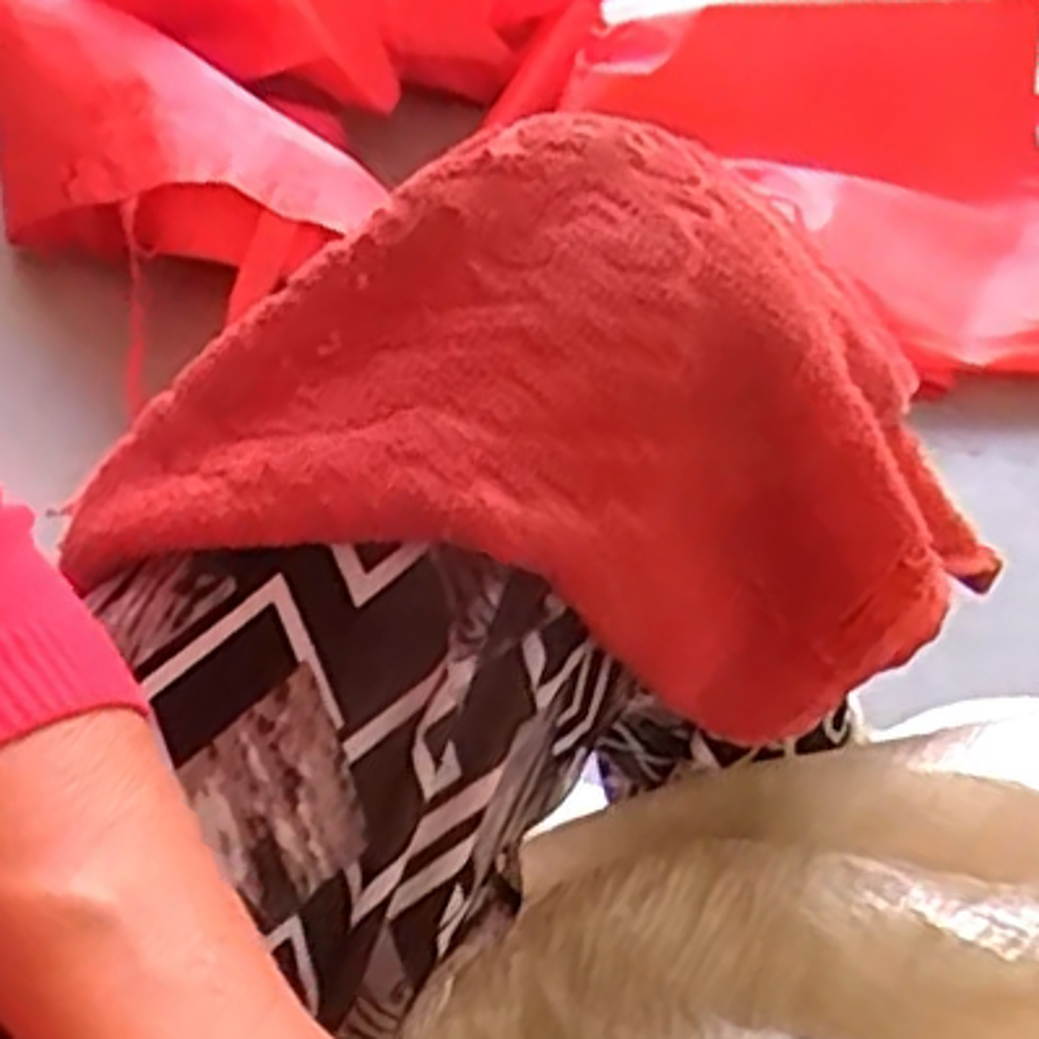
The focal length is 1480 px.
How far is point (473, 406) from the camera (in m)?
0.358
